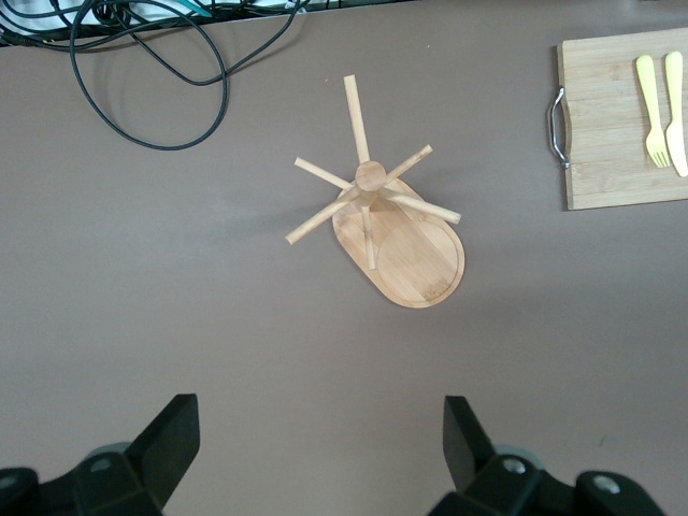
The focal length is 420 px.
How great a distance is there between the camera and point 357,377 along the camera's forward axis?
63.3 cm

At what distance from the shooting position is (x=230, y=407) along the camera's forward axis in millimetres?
637

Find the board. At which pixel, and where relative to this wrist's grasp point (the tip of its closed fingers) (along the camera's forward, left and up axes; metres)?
(607, 129), offset (0.427, -0.383, 0.253)

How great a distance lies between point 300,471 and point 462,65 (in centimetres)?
65.9

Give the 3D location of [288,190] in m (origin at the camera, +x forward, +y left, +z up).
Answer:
(0.616, 0.087, 0.106)

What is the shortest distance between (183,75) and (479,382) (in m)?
0.635

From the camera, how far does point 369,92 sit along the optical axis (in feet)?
1.992

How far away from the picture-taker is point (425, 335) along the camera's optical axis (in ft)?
2.061

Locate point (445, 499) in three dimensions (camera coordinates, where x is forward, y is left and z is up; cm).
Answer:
(8.6, -2.1, -4.9)

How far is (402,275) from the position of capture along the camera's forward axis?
2.009 ft

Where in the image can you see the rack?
(414,258)

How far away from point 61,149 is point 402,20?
1.762 ft

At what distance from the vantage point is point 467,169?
2.011ft

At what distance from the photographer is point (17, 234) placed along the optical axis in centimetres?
62.1

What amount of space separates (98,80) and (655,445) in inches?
39.56

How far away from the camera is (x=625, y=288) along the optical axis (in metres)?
0.622
